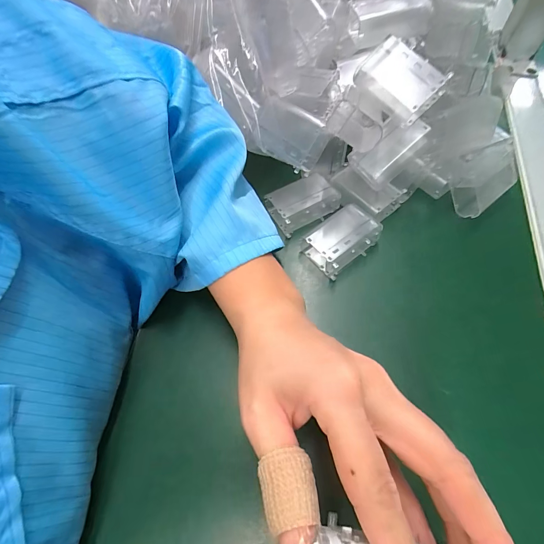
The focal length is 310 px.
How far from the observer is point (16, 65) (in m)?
0.153

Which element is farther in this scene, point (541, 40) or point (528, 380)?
point (541, 40)

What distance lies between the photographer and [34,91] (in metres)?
0.156

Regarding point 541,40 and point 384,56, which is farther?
point 541,40

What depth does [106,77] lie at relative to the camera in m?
0.166

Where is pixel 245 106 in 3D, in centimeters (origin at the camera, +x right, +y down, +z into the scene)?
(-2.2, -13.6, 25.9)

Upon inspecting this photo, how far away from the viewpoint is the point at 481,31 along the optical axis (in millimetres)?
235

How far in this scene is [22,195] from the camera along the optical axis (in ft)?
0.517

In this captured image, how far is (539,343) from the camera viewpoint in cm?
22.7

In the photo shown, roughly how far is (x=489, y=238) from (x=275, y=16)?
0.240m

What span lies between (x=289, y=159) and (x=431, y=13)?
15.1 cm

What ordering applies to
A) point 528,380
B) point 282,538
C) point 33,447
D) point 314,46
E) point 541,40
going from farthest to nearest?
point 541,40, point 314,46, point 528,380, point 33,447, point 282,538

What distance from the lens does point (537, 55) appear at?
373mm

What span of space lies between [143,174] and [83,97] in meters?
0.046

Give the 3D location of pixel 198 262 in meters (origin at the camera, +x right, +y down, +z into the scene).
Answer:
(-0.047, -0.006, 0.202)

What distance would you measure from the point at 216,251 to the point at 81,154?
90mm

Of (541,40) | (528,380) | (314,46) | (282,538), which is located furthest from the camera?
(541,40)

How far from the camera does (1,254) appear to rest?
14.5 centimetres

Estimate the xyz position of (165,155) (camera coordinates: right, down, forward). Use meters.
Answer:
(-0.062, -0.067, 0.182)

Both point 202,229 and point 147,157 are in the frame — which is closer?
point 147,157

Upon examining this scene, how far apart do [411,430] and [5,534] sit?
0.177 meters

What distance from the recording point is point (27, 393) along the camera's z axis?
0.154 meters
